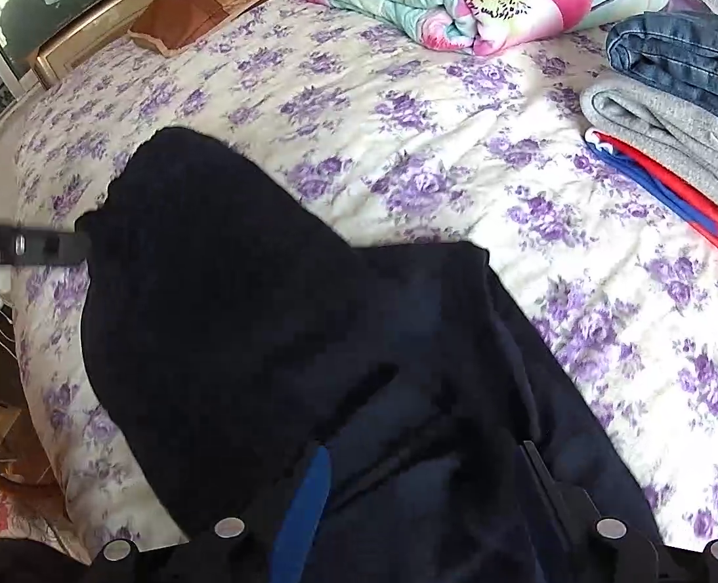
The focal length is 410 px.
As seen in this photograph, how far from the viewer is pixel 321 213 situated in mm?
303

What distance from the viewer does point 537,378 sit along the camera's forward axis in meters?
0.209

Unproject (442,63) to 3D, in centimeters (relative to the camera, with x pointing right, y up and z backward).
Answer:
(7.6, 24.0, -36.6)

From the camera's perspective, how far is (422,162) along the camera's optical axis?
1.017ft

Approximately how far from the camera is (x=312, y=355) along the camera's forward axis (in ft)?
0.763

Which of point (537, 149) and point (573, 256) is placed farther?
point (537, 149)

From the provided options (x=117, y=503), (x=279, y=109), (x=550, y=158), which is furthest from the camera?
(x=279, y=109)

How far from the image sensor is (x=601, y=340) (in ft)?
0.715

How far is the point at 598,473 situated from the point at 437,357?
0.378 feet

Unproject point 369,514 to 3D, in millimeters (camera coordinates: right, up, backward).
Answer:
(2, -112, -183)

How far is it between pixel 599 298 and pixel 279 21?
0.570 metres

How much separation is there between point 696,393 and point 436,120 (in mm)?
298

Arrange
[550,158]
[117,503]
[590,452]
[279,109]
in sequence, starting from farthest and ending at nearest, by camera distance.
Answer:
1. [279,109]
2. [550,158]
3. [117,503]
4. [590,452]

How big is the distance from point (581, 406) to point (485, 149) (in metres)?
0.216

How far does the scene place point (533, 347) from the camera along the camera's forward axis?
0.217 meters

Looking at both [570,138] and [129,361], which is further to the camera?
[570,138]

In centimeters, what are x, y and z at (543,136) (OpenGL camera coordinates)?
(15.4, 14.2, -30.9)

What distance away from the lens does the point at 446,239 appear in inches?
10.80

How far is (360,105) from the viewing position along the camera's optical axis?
13.94 inches

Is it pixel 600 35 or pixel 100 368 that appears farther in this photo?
pixel 600 35

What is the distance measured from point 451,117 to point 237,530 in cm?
34.6

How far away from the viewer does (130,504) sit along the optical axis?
224mm

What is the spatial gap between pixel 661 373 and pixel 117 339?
37.0 cm
